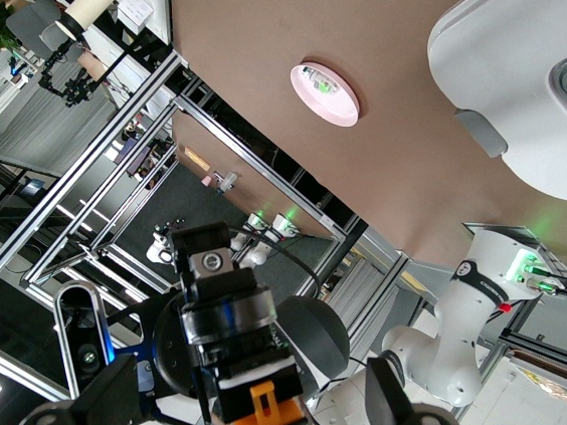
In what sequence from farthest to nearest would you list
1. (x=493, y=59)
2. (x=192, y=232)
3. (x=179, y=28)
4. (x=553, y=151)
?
(x=179, y=28) → (x=553, y=151) → (x=493, y=59) → (x=192, y=232)

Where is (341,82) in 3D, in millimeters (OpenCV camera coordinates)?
(117, -263, 799)

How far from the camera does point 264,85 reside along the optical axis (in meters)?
1.079

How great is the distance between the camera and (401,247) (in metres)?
1.515

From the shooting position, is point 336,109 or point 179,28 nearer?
point 336,109

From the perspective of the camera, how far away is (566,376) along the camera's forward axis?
1460 millimetres

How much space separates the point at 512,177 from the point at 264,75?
2.094 ft

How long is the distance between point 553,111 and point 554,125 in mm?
16

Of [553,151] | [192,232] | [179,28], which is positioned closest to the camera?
[192,232]

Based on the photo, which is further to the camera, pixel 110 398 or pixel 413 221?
pixel 413 221

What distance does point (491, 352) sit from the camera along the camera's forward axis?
5.643ft

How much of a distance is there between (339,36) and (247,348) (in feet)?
2.019

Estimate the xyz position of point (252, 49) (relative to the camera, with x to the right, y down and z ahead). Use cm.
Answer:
(-7.4, -39.4, 95.1)

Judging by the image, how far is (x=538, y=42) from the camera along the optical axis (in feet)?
0.938

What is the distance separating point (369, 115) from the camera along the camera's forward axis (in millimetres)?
848

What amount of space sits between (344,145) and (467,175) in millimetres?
360

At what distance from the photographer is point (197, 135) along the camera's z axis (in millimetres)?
2398

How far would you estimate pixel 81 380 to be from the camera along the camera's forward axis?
12.45 inches

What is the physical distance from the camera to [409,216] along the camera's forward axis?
1193mm

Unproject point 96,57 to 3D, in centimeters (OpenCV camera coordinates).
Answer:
(-113.8, -93.9, 236.4)

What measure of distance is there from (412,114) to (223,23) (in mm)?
507

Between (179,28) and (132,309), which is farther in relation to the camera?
(179,28)

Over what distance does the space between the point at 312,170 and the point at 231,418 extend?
4.134ft
